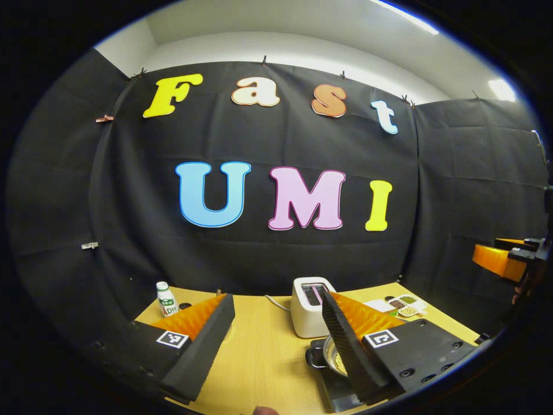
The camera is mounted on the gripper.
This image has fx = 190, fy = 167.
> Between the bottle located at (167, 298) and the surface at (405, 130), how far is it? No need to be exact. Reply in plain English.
Roughly 57in.
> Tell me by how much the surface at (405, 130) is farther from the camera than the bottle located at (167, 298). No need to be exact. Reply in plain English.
It's 17in deeper.
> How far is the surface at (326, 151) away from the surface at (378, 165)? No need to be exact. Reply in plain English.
Roughly 12in in a straight line.
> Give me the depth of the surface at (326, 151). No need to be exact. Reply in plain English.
It's roughly 31in from the lens.
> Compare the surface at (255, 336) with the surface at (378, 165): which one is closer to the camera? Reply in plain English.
The surface at (255, 336), it seems.
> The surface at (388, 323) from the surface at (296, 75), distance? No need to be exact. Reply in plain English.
Around 44in, point to point.
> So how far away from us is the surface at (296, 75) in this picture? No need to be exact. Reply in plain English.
The camera is 29in from the surface at (296, 75).
